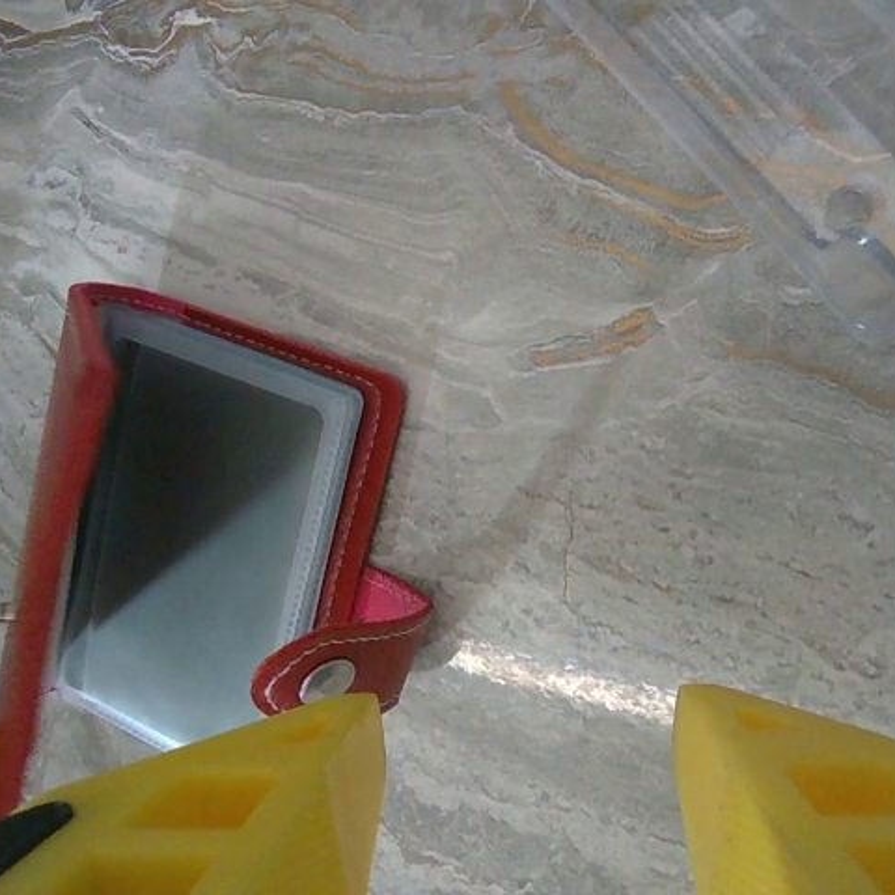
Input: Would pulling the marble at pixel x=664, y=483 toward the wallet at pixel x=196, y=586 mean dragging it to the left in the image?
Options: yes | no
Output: yes
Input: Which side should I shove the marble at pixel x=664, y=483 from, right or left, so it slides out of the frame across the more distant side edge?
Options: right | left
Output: right
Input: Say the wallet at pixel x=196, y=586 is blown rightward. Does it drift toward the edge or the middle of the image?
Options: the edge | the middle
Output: the middle
